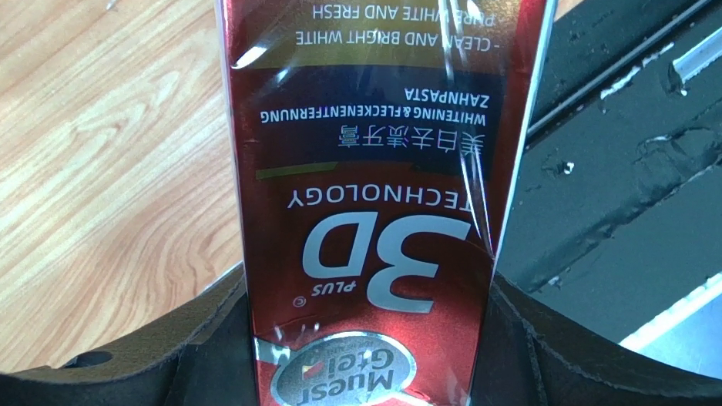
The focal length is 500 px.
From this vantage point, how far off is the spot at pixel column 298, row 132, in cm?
9.3 centimetres.
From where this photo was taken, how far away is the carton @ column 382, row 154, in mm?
94 millimetres.
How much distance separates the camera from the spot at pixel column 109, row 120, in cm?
21.6 centimetres.
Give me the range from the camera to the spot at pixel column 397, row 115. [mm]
91 millimetres.
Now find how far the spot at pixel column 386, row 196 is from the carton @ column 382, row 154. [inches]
0.3 inches.
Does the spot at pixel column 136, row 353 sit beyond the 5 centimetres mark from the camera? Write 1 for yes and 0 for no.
1
